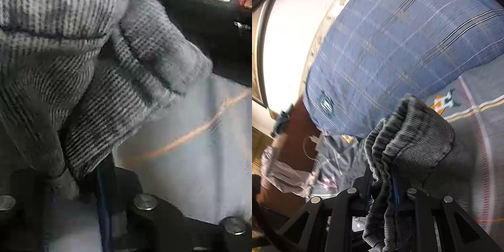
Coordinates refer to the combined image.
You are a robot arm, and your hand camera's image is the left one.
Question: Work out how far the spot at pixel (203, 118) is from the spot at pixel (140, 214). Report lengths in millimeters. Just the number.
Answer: 287

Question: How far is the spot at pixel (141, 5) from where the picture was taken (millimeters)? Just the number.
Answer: 89

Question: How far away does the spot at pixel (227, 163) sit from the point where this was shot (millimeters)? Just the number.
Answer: 346

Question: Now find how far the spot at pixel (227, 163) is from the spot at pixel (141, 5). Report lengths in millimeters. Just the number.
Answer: 296

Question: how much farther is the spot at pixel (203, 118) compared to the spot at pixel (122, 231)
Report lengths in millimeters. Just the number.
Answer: 272

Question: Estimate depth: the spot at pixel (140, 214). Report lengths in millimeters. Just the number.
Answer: 84

